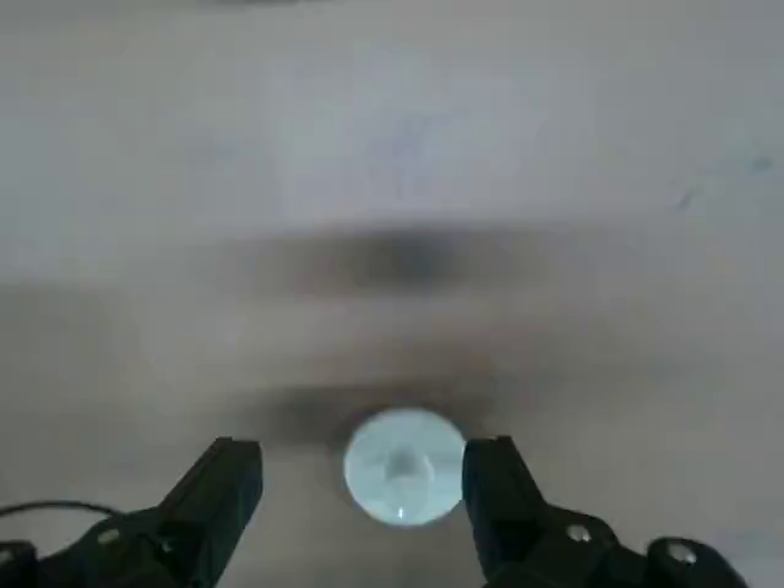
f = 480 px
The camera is 8 inches above the work surface.
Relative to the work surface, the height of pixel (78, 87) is 0 inches.
